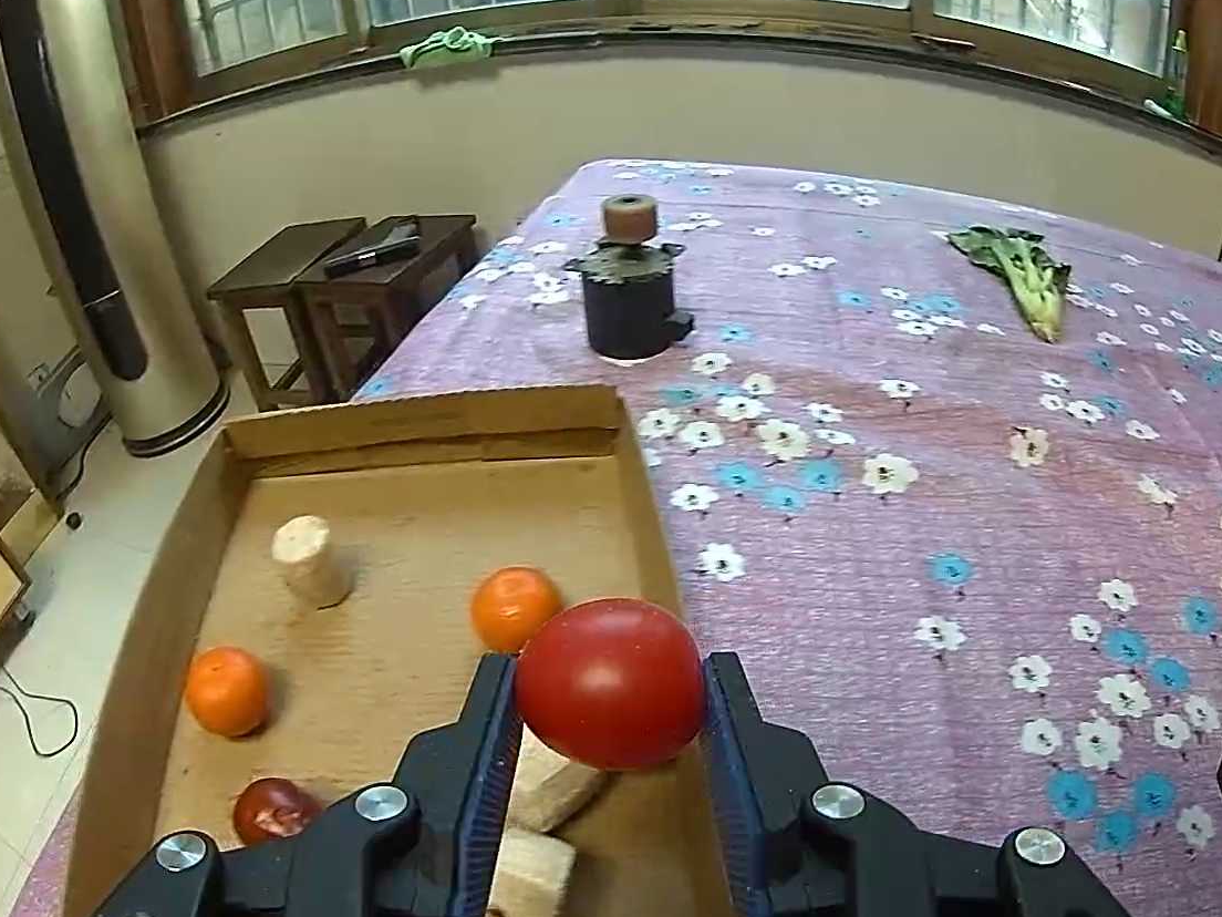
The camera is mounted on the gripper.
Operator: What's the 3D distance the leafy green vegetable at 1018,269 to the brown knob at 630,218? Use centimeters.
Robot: 33.8 centimeters
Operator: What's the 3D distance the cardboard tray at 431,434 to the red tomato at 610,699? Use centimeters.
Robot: 24.4 centimeters
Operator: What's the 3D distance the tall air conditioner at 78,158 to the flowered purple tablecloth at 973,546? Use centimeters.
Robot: 187.6 centimeters
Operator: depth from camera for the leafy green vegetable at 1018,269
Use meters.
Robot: 0.467 meters
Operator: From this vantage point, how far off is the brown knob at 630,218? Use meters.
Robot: 0.376 meters
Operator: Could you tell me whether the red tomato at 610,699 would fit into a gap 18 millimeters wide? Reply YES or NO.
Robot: NO
